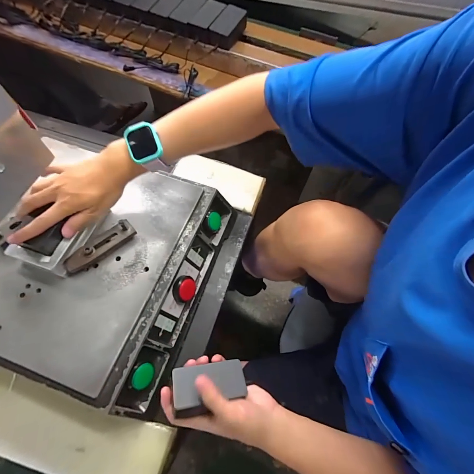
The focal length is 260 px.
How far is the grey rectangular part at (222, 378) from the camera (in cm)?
34.0
